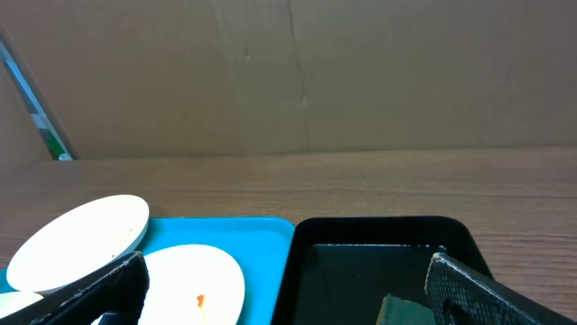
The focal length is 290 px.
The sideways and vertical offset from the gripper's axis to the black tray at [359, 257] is 3.3 inches right and 6.9 inches down.
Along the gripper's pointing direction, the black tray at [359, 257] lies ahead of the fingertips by 7.7 inches.
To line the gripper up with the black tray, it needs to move 3.3 inches right.
